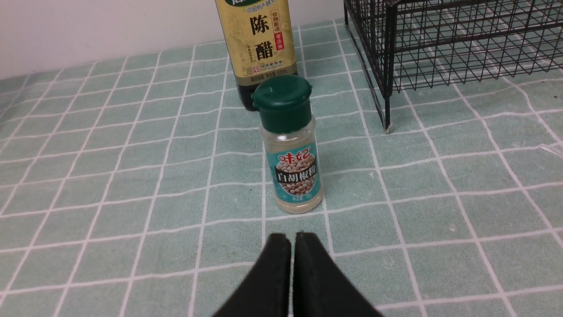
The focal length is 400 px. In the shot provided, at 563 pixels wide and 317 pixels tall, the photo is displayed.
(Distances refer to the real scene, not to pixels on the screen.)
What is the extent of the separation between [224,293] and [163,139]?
0.195 m

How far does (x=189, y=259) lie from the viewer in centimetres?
28.9

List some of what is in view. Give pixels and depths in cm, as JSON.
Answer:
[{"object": "vinegar bottle", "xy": [259, 39], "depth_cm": 36.9}, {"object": "shaker jar", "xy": [293, 145], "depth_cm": 26.6}]

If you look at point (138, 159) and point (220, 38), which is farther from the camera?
point (220, 38)

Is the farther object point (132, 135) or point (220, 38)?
point (220, 38)

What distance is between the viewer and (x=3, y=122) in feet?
1.561

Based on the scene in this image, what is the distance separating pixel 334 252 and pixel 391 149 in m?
0.116

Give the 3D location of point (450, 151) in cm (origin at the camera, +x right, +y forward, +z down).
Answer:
(13.9, 33.3, -1.0)

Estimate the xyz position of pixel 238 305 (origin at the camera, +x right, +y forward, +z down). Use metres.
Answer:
(-0.009, 0.077, 0.028)

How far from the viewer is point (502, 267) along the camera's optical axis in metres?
0.250

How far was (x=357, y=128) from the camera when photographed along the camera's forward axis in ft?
1.221

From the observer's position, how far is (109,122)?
442mm

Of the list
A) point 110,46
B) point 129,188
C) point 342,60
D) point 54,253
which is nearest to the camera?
point 54,253

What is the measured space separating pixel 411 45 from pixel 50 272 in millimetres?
416

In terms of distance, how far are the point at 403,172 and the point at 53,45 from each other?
1.664ft

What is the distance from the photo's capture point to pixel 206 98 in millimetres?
451

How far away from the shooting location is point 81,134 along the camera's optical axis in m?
0.432

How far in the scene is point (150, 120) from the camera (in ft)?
1.423
